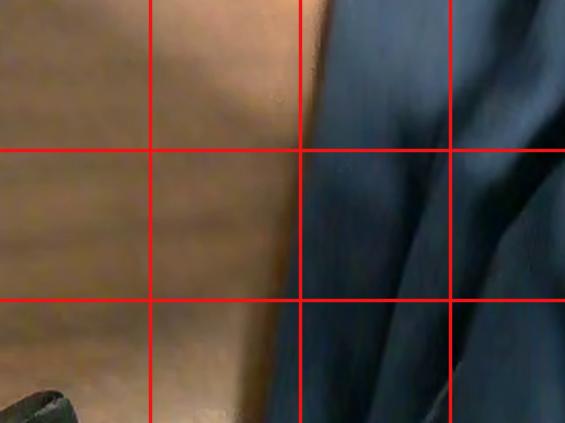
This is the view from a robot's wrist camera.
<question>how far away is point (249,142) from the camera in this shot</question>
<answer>Around 151 mm.</answer>
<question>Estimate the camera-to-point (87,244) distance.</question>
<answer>Approximately 140 mm.</answer>
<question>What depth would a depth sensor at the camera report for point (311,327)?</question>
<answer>147 mm, roughly.</answer>
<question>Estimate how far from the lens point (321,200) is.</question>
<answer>Looks like 151 mm.</answer>
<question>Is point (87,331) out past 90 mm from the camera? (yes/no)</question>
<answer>Yes.</answer>
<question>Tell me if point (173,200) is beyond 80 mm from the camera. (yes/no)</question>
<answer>Yes.</answer>
